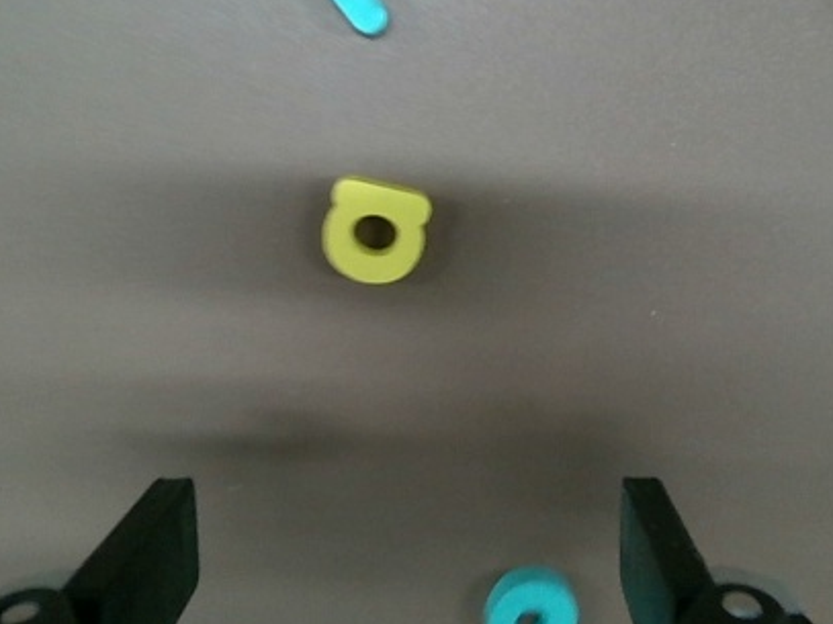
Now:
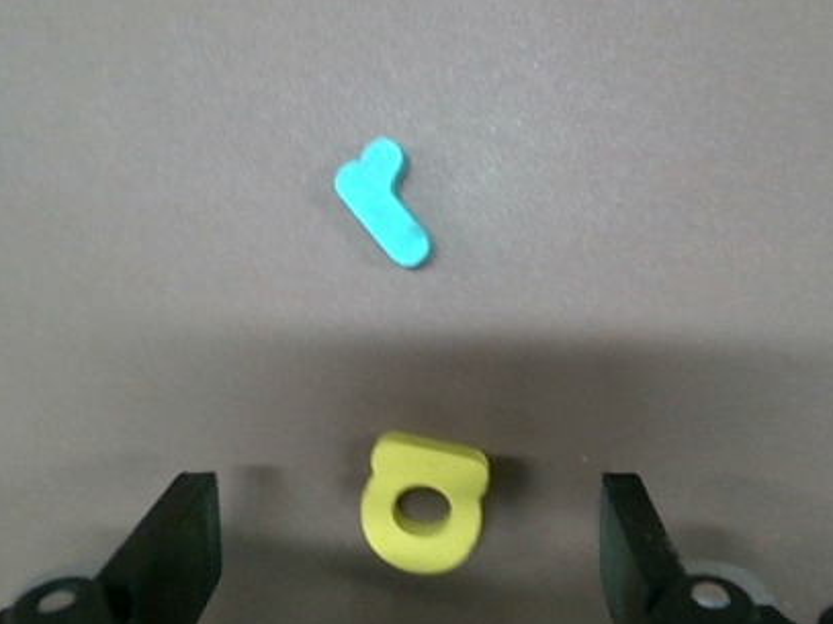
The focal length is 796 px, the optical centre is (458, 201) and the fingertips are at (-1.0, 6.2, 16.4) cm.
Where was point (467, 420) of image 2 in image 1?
[414, 168]
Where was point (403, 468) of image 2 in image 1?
[359, 202]
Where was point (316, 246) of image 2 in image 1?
[285, 12]
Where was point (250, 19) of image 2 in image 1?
out of view
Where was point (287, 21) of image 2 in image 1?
out of view
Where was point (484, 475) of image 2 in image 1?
[427, 208]
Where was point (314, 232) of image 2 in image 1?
out of view
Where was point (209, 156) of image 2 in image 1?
out of view
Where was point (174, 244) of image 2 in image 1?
[155, 6]
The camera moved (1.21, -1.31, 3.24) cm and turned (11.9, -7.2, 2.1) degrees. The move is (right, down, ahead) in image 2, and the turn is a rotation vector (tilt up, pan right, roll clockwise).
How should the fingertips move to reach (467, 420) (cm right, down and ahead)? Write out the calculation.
Match in image 1: (414, 168)
Lens distortion: small
Corrected for the turn = (414, 168) rotated by (-11.9, 7.2, -2.1) degrees = (516, 335)
Shift in y = 335 - 420 = -85 px
Pixels from centre = 335 - 201 = 134 px
Depth = (focal length · move down - pixels from centre · move ahead) / shift = (796 · (-1.31) - 134 · 3.24) / (-85) = (-1042.76 - 434.16) / (-85) = -1476.92 / (-85) = 17.4 cm
Right of the camera = (x - centre x) · depth / focal length = (467 - 458) · 17.4 / 796 = 0.2 cm
Down from the camera = (y - centre y) · depth / focal length = (420 - 201) · 17.4 / 796 = 4.8 cm
Offset = (right, down, depth) - fingertips = (0.2, 4.8, 17.4) - (-1.0, 6.2, 16.4) = (1.2, -1.4, 1.0) cm
Between the fingers? maybe
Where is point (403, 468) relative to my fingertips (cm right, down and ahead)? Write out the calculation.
Match in image 1: (359, 202)
Lens distortion: small
Corrected for the turn = (359, 202) rotated by (-11.9, 7.2, -2.1) degrees = (462, 371)
Shift in y = 371 - 468 = -97 px
Pixels from centre = 371 - 201 = 170 px
Depth = (focal length · move down - pixels from centre · move ahead) / shift = (796 · (-1.31) - 170 · 3.24) / (-97) = (-1042.76 - 550.8) / (-97) = -1593.56 / (-97) = 16.4 cm
Right of the camera = (x - centre x) · depth / focal length = (403 - 458) · 16.4 / 796 = -1.1 cm
Down from the camera = (y - centre y) · depth / focal length = (468 - 201) · 16.4 / 796 = 5.5 cm
Offset = (right, down, depth) - fingertips = (-1.1, 5.5, 16.4) - (-1.0, 6.2, 16.4) = (-0.1, -0.7, 0.0) cm
Between the fingers? yes
